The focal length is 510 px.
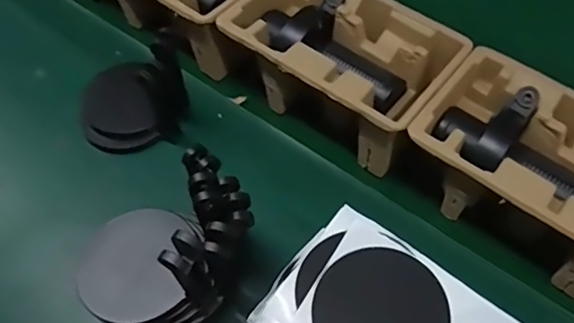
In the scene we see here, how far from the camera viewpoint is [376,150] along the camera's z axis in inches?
20.23

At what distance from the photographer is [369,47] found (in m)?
0.543

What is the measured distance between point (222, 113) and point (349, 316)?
30.0 cm

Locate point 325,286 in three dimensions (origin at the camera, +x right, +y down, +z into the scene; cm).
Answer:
(2.8, 9.0, 37.0)

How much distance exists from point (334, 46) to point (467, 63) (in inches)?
5.53

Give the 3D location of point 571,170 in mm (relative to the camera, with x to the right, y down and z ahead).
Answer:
(265, 9, 459)

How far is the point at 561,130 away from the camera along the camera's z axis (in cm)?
45.2

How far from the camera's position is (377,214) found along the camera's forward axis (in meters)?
0.565

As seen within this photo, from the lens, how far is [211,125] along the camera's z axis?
588 millimetres

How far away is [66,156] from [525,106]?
1.587 ft

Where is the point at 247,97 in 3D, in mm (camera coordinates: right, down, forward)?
(-45, -75, 610)

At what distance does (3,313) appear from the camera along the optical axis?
54.5 cm

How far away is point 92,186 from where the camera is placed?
592mm

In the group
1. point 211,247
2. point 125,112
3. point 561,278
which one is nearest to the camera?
point 211,247

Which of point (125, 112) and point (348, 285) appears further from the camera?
point (125, 112)

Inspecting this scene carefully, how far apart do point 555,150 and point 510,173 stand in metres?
0.082

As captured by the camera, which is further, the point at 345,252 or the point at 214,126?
the point at 214,126

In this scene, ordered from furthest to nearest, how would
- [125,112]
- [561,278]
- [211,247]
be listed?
[125,112], [561,278], [211,247]

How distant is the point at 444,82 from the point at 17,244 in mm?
462

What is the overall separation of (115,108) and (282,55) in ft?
0.598

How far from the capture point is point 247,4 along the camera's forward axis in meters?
0.543

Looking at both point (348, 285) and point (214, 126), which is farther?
point (214, 126)

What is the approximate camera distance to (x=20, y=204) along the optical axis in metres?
0.553
